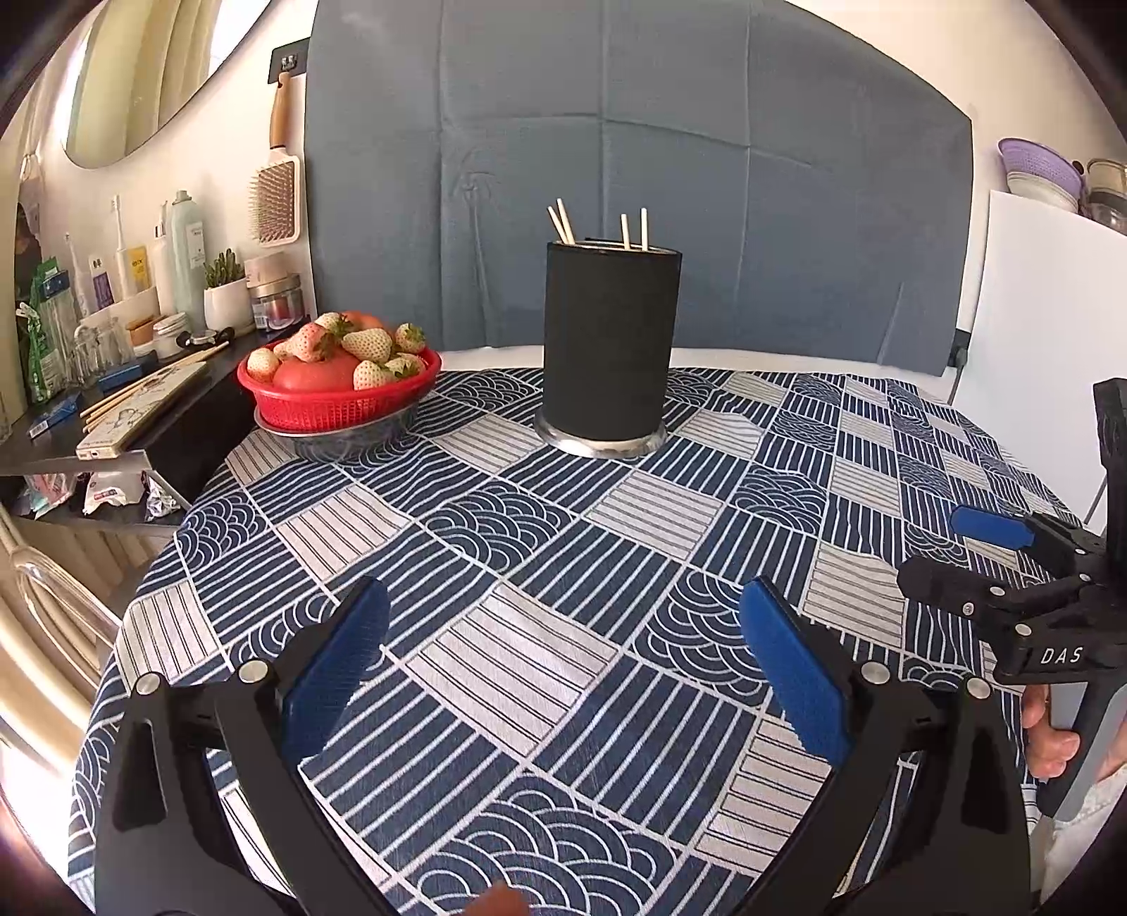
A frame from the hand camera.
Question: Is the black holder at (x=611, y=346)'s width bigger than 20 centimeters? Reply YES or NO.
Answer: NO

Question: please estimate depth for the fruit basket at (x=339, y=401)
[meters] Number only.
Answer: 0.265

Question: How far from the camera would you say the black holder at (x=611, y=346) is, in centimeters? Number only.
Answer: 30.4

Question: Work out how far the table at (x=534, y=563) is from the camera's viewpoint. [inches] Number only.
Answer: 9.5

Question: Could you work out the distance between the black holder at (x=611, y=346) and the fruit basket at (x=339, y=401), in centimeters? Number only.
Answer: 19.5

